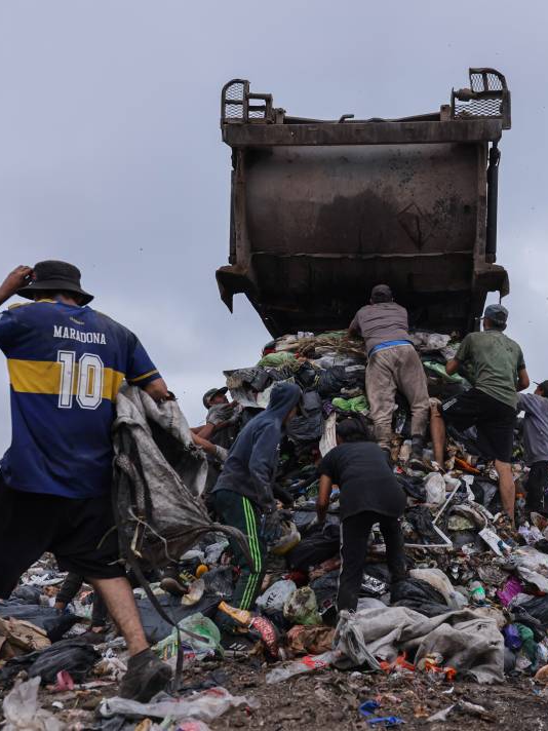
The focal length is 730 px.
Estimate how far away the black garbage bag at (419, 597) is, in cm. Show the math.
Edge pixels: (389, 588), (450, 609)
True span: about 34.5 cm
Span in pixels = sqrt((450 - 389)^2 + (609 - 588)^2) = 65 px
Depth = focal length * true span / span in pixels = 730 * 34.5 / 65 = 387.5 cm
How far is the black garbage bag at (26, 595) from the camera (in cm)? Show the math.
Edge pixels: (10, 596), (42, 601)
True span: about 22.1 cm
Span in pixels = sqrt((42 - 10)^2 + (601 - 596)^2) = 32 px
Depth = focal length * true span / span in pixels = 730 * 22.1 / 32 = 504.2 cm
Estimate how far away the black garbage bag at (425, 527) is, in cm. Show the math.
Edge pixels: (404, 540), (443, 541)
True span: about 25.5 cm
Span in pixels = sqrt((443 - 404)^2 + (541 - 540)^2) = 39 px
Depth = focal length * true span / span in pixels = 730 * 25.5 / 39 = 477.3 cm
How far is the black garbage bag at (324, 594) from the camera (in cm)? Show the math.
Edge pixels: (324, 573), (324, 613)
True span: about 21.9 cm
Span in pixels = 613 - 573 = 40 px
Depth = focal length * true span / span in pixels = 730 * 21.9 / 40 = 399.7 cm
